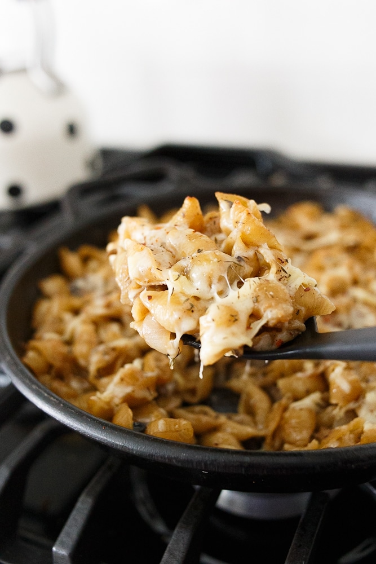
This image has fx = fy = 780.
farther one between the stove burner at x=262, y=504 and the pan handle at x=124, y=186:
The pan handle.
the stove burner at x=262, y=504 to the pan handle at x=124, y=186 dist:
0.323m.
